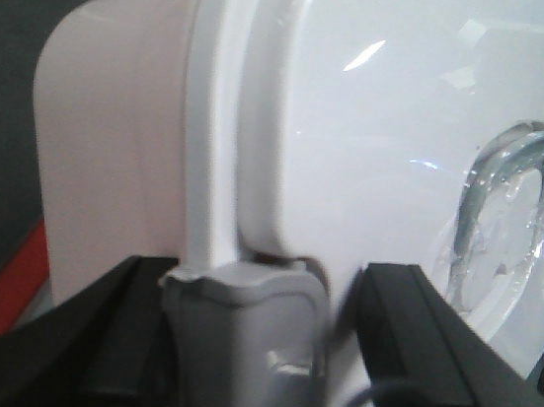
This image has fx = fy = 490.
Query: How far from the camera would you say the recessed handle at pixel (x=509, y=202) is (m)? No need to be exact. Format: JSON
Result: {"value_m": 0.18}
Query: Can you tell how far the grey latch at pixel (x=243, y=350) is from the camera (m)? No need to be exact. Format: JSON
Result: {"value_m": 0.09}
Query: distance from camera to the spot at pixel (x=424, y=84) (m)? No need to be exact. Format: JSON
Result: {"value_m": 0.12}
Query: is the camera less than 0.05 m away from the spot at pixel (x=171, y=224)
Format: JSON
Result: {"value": false}
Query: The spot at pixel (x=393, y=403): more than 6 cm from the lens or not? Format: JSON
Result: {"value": true}
